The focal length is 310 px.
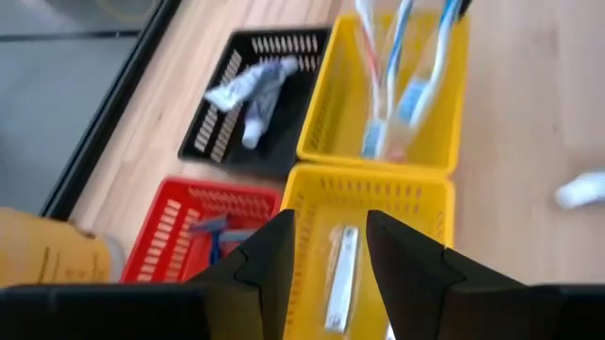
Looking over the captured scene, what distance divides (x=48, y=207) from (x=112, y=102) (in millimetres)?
145

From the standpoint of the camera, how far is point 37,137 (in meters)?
1.766

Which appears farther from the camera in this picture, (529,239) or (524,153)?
(524,153)

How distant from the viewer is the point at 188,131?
10.99 inches

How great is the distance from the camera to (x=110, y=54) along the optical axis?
1919mm

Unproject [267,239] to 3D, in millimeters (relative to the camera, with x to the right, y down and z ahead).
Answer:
(-10, 18, 81)

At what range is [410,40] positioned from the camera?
281 millimetres

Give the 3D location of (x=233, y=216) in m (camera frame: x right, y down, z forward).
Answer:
(-0.064, 0.040, 0.278)

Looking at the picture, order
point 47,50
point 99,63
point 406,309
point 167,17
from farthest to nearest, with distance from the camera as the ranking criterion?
1. point 47,50
2. point 99,63
3. point 167,17
4. point 406,309

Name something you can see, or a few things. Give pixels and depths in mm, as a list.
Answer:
- black basket (250, 94): 292 mm
- red basket (203, 231): 280 mm
- silver tube (340, 275): 235 mm

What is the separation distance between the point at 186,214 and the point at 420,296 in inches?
9.89

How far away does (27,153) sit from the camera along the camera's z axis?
1733 millimetres

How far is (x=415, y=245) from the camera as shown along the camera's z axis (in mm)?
76

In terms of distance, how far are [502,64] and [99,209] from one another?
44.5 centimetres

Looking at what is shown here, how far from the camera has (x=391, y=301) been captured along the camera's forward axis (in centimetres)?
8.3

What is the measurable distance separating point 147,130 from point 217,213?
0.553 feet

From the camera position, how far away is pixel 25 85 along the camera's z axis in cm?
203.1

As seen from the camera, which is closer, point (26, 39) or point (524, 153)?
point (524, 153)
